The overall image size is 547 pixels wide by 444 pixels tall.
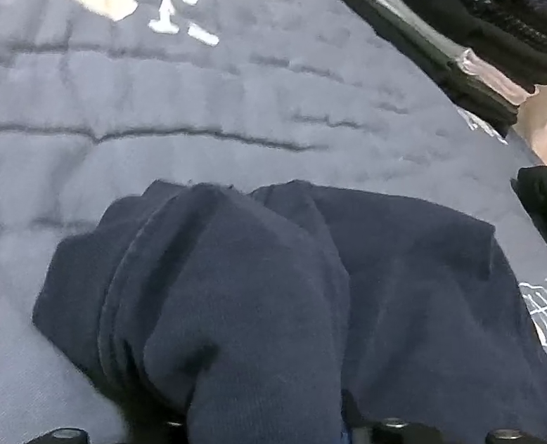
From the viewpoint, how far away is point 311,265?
0.113m

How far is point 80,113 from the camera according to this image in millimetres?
206

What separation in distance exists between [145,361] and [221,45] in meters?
0.271

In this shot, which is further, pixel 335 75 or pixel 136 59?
pixel 335 75

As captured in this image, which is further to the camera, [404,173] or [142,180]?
[404,173]

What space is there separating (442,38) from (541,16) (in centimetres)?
15.3

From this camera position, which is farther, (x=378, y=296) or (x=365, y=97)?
(x=365, y=97)

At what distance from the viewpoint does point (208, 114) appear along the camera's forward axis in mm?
268

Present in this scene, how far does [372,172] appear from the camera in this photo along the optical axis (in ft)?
1.121

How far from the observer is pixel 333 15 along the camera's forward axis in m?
0.559

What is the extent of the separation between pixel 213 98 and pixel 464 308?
0.174 m

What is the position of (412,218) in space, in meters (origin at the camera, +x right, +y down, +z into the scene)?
(0.053, -0.002, 0.195)

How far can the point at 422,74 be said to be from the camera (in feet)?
1.988

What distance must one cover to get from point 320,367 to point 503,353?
124 millimetres

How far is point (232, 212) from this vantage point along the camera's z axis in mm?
115

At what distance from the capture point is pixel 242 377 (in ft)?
0.300

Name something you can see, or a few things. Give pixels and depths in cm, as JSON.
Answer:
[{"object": "dark garment", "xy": [262, 314], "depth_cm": 9.9}]

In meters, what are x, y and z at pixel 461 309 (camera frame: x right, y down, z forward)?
(0.069, 0.031, 0.183)
